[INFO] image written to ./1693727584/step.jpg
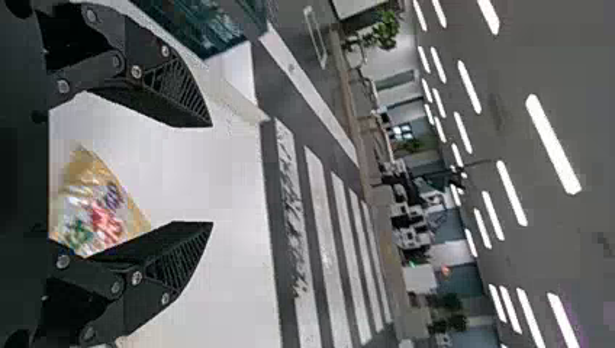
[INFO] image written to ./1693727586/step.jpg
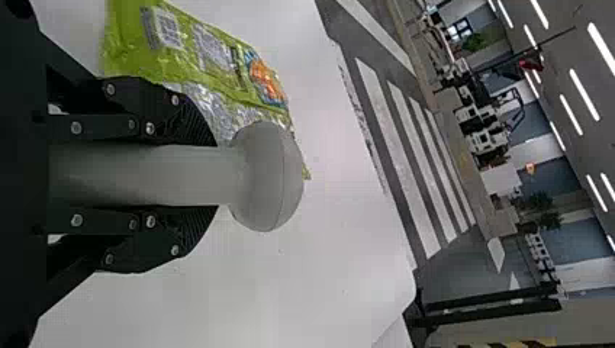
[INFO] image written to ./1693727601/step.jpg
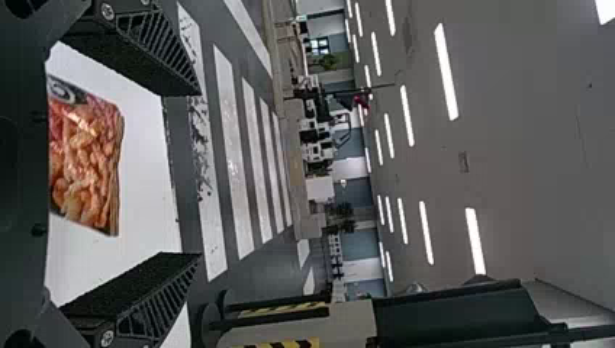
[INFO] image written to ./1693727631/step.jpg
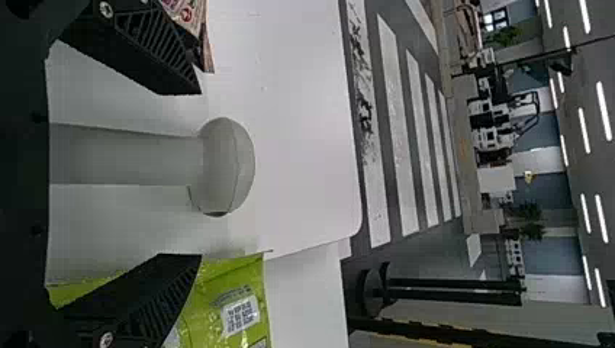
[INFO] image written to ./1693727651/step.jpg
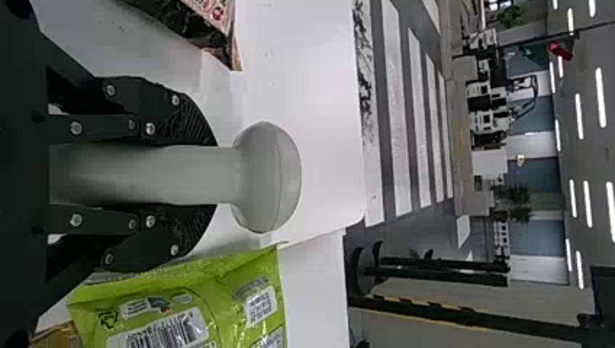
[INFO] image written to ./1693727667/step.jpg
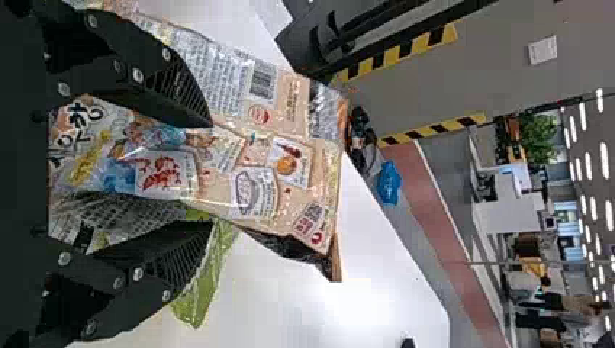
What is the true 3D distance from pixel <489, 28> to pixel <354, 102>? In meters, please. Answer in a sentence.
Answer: It's about 0.95 m.
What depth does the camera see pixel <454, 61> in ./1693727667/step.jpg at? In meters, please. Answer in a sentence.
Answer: Pixel <454, 61> in ./1693727667/step.jpg sits about 1.95 m away.
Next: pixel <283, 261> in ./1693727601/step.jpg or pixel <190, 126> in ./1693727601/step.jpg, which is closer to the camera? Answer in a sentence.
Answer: Pretty sure it's pixel <190, 126> in ./1693727601/step.jpg.
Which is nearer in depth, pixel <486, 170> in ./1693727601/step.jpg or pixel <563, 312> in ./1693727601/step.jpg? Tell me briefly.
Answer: Closer: pixel <563, 312> in ./1693727601/step.jpg
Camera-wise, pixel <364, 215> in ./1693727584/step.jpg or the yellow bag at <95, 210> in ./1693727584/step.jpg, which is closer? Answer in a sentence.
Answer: The yellow bag at <95, 210> in ./1693727584/step.jpg is closer.
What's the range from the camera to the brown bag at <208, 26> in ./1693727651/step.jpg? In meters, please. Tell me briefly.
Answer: Estimated at 0.21 m.
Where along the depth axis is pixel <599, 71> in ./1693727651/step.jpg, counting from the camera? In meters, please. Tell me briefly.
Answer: Maybe 6.46 m.
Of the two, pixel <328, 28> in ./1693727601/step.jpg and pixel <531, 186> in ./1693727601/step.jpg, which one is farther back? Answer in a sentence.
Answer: Pixel <328, 28> in ./1693727601/step.jpg is deeper.
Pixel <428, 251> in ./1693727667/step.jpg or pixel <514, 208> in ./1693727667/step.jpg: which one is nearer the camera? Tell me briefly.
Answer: Closer: pixel <428, 251> in ./1693727667/step.jpg
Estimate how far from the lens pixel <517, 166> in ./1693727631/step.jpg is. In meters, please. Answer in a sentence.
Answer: That's 12.75 m.
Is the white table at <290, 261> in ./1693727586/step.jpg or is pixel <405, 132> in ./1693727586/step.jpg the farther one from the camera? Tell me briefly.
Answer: Probably pixel <405, 132> in ./1693727586/step.jpg.
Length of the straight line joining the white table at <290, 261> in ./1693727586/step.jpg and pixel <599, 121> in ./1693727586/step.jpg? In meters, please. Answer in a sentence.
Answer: The distance is about 8.79 m.
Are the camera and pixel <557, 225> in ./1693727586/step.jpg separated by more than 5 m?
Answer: yes
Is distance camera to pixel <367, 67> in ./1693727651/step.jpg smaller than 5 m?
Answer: yes
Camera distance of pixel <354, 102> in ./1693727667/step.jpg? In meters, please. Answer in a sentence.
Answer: It's about 2.37 m away.
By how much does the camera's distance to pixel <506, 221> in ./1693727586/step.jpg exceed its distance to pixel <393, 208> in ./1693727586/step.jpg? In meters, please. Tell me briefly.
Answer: 3.14 m behind.
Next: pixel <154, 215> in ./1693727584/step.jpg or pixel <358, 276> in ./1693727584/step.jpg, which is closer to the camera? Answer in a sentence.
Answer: It's pixel <154, 215> in ./1693727584/step.jpg.
